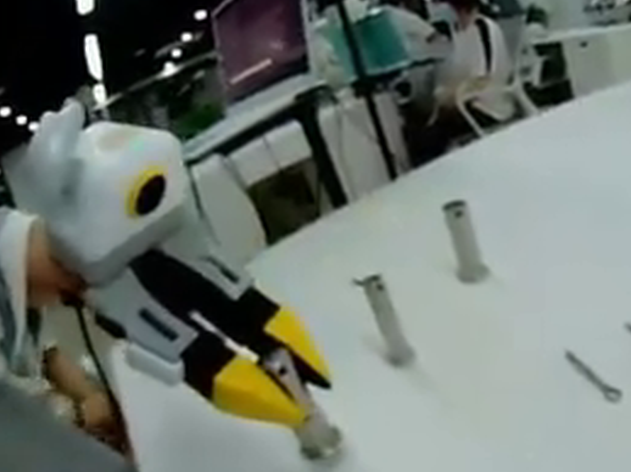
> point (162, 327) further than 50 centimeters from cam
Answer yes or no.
No.
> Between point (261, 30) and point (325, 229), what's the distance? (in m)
0.445 meters.
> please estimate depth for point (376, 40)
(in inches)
78.3 inches.
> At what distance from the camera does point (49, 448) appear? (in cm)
30.8 centimeters.
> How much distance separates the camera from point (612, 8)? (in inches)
151.6 inches.
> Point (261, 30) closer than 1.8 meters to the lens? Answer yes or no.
Yes.
